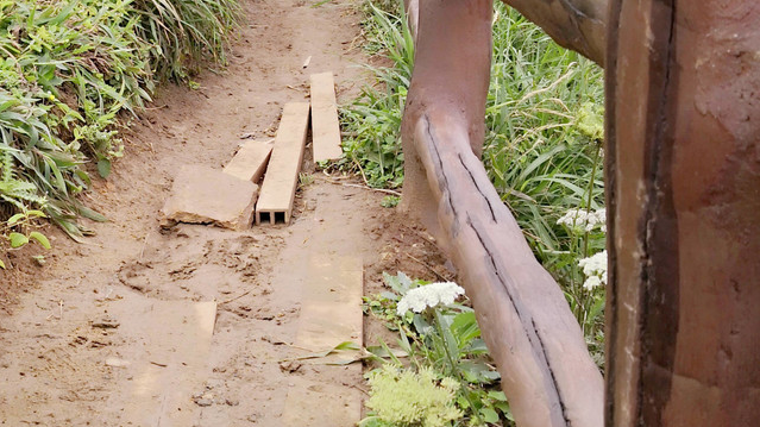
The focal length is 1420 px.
<question>How far away does the wooden plank on path located at (283, 165) sit from the point where this was shot? Round it.</question>
<answer>3.9 m or so.</answer>
<question>What's the camera depth reading for the spot at pixel (43, 412)? Round it.</question>
<answer>It's roughly 2.9 m from the lens.</answer>
<question>How far does the spot at pixel (440, 38) lie from the point of view of this shot? Round it.</question>
<answer>Its depth is about 3.2 m.</answer>
<question>Along the viewing direction, how far away is the spot at pixel (77, 404)? Round it.</question>
<answer>Looks like 2.9 m.</answer>
<question>Estimate the distance that separates the wooden plank on path located at (283, 165) and the spot at pixel (77, 404). Round it.</question>
<answer>approx 1.2 m</answer>
<question>From the viewpoint of this shot, is the spot at pixel (677, 366) under 0.8 m away?</question>
<answer>Nope</answer>
<question>Now find how far the spot at pixel (43, 412) is from the spot at pixel (440, 38). Round it.</question>
<answer>Estimated: 1.2 m.</answer>
